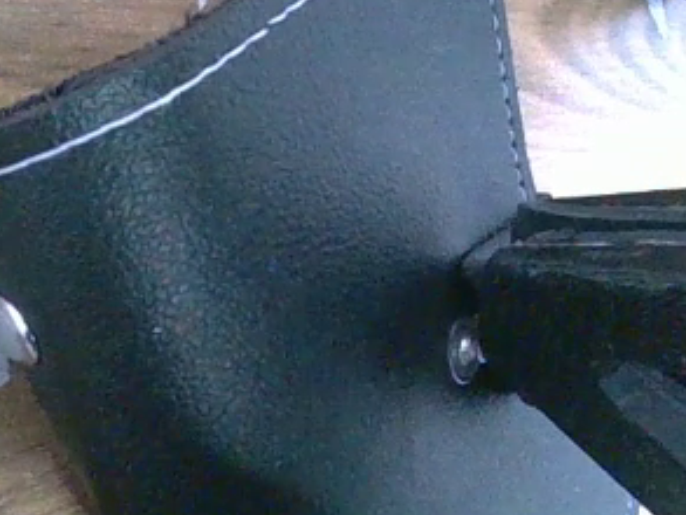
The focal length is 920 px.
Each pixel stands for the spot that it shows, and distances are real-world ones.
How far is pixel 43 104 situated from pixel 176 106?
1.1 centimetres

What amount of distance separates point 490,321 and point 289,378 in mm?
28

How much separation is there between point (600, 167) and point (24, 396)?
135mm

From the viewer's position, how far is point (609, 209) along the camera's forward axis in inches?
3.83

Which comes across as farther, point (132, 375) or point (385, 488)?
point (385, 488)

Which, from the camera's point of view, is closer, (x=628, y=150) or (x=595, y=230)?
(x=595, y=230)

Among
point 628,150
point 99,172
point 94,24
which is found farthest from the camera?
point 628,150

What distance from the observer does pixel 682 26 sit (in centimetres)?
22.2

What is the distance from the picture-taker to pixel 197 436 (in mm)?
78

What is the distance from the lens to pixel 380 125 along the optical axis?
9.5 cm

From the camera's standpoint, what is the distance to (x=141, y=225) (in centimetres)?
7.2

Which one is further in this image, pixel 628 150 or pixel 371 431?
pixel 628 150

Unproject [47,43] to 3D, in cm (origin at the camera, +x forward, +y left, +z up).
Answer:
(8.5, 2.8, 2.0)

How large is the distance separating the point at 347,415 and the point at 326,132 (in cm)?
2.8

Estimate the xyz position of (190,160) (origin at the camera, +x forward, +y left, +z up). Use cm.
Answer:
(7.4, 1.2, 0.8)

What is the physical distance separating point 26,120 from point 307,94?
0.03 m

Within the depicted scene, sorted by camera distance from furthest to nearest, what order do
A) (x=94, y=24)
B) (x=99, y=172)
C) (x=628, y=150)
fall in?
(x=628, y=150) → (x=94, y=24) → (x=99, y=172)

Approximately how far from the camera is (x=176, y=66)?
7.4cm

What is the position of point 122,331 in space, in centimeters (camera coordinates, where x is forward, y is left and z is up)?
(7.3, 1.8, -0.6)

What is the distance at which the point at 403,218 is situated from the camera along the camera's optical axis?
98mm

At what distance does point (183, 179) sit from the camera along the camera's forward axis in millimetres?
74

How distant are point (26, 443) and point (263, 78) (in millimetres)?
40

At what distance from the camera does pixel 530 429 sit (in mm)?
122
